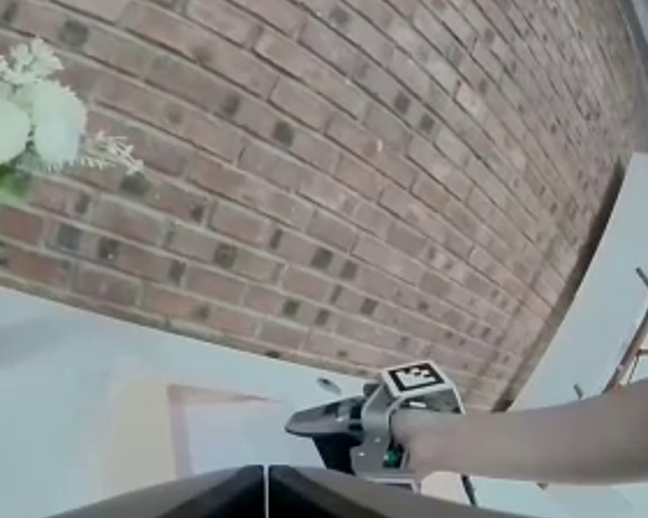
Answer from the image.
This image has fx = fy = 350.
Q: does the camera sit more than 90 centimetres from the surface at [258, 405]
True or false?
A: False
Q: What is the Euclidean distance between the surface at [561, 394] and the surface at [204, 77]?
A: About 157.0 centimetres, straight-line.
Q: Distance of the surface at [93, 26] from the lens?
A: Around 39.9 centimetres.
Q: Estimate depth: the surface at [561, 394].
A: It's about 123.0 centimetres away.
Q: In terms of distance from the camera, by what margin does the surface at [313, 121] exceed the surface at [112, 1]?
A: My estimate is 21.9 centimetres.
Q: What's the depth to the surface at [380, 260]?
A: Around 79.9 centimetres.
